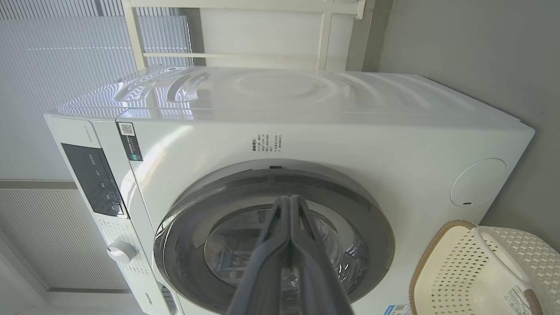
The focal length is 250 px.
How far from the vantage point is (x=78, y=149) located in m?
0.372

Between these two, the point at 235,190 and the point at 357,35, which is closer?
the point at 235,190

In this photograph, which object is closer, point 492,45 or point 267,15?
point 492,45

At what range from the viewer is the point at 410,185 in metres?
0.422

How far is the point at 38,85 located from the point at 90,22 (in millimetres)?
389

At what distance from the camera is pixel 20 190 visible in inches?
49.87

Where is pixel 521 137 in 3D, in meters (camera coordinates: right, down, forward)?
(0.383, -0.032, 0.374)

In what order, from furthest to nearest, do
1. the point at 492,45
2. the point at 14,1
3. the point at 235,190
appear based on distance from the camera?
the point at 14,1 → the point at 492,45 → the point at 235,190

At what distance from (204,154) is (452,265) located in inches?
21.46

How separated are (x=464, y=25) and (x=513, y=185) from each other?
0.381 m

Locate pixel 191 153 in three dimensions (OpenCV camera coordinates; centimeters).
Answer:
(-13.6, -0.6, 37.6)

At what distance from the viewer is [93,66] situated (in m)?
1.041

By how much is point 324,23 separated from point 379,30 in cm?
23.2

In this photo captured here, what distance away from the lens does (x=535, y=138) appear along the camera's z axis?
0.390m

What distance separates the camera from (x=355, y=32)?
1.053m

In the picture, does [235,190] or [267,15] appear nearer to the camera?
[235,190]

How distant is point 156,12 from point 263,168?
3.227 ft

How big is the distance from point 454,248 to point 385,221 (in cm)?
20.7

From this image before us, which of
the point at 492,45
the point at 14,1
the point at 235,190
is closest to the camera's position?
the point at 235,190

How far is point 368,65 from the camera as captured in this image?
1.011 m

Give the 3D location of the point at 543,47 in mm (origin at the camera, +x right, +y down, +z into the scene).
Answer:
(429, -180, 377)

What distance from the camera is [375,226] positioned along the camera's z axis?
0.396 metres

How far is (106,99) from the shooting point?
1.332ft
